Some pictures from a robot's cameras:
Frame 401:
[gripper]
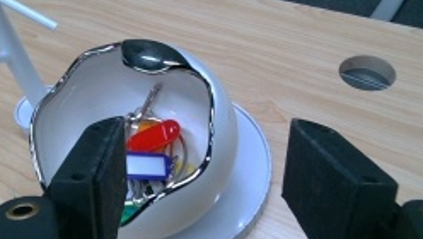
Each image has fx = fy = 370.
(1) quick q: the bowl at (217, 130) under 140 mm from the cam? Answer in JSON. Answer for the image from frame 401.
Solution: {"answer": false}
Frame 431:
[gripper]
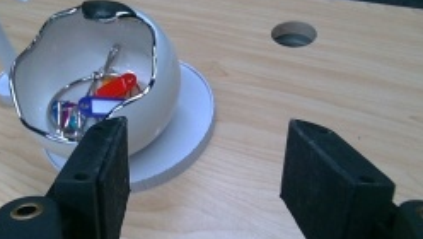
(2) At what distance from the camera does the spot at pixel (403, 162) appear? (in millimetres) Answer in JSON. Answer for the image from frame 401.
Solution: {"answer_mm": 299}
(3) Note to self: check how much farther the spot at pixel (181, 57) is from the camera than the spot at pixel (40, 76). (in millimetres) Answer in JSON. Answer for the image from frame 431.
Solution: {"answer_mm": 104}
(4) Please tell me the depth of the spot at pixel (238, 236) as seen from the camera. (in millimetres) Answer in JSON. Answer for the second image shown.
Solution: {"answer_mm": 275}
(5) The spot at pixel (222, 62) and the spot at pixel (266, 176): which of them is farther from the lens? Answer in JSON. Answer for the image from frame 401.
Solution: {"answer": "spot at pixel (222, 62)"}
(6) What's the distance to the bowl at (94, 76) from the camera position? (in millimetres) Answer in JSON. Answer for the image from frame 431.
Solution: {"answer_mm": 353}
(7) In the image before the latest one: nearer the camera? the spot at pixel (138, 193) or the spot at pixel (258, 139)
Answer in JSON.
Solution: {"answer": "spot at pixel (138, 193)"}
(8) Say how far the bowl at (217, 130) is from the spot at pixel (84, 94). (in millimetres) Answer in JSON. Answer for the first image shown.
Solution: {"answer_mm": 123}
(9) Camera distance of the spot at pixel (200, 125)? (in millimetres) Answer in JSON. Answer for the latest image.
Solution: {"answer_mm": 331}
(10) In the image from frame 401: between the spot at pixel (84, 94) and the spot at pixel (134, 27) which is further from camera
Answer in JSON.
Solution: {"answer": "spot at pixel (134, 27)"}
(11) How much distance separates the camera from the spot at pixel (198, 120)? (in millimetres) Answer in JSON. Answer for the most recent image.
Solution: {"answer_mm": 335}
